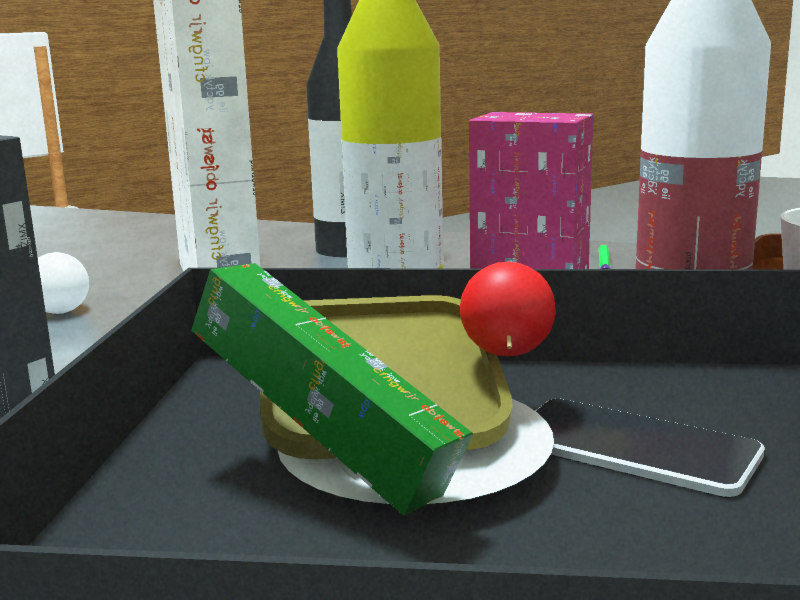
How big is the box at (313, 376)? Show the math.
True size ≈ 17.7 cm
Opposite edges: (204, 291), (448, 482)
Apparent size = √((448 - 204)² + (482 - 291)²) = 310 px
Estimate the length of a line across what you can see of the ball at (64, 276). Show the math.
True size ≈ 5.2 cm
Opposite edges: (61, 253), (69, 310)
Apparent size = √((69 - 61)² + (310 - 253)²) = 58 px
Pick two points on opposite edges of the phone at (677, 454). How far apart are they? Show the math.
True size ≈ 12.2 cm
Opposite edges: (550, 428), (754, 471)
Apparent size = √((754 - 550)² + (471 - 428)²) = 208 px
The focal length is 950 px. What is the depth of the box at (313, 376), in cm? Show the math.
Distance from the camera = focal length · true size / apparent size = 950 · 17.7 / 310 = 54.2 cm
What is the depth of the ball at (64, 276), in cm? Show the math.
Distance from the camera = focal length · true size / apparent size = 950 · 5.2 / 58 = 85.2 cm
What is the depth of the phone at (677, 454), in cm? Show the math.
Distance from the camera = focal length · true size / apparent size = 950 · 12.2 / 208 = 55.7 cm
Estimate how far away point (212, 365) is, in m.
0.74
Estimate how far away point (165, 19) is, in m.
0.86
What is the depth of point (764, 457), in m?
0.57
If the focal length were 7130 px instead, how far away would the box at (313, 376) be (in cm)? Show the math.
Distance from the camera = focal length · true size / apparent size = 7130 · 17.7 / 310 = 407.1 cm
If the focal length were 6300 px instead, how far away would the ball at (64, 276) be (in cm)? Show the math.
Distance from the camera = focal length · true size / apparent size = 6300 · 5.2 / 58 = 564.8 cm
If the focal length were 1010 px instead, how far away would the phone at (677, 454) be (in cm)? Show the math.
Distance from the camera = focal length · true size / apparent size = 1010 · 12.2 / 208 = 59.2 cm
